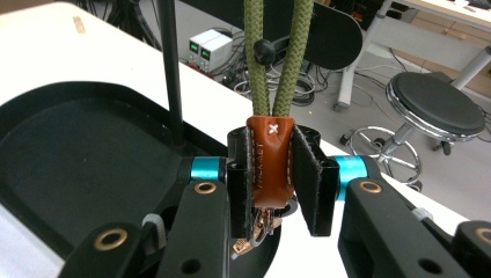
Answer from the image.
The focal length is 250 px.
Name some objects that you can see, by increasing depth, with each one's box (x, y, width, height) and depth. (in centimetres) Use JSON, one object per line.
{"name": "black tray", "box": [0, 82, 279, 195], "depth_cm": 25.0}
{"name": "black round stool", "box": [344, 72, 141, 113], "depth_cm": 82.8}
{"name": "white power supply", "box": [189, 29, 32, 36], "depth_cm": 133.1}
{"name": "white power supply", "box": [198, 35, 35, 37], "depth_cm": 135.9}

